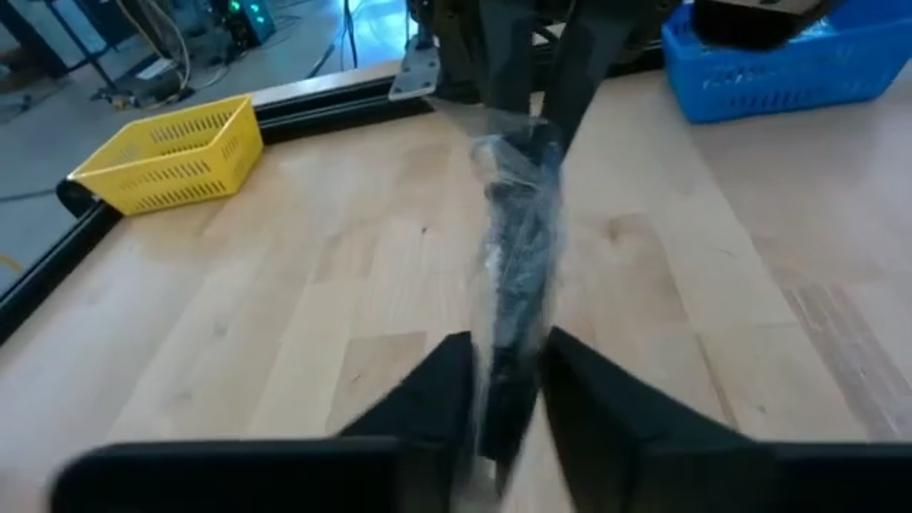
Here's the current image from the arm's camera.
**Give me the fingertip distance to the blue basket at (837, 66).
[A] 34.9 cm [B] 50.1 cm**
A

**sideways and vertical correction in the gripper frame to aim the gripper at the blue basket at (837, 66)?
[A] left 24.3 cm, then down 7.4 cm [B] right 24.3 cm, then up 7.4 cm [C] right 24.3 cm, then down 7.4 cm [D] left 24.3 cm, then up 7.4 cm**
B

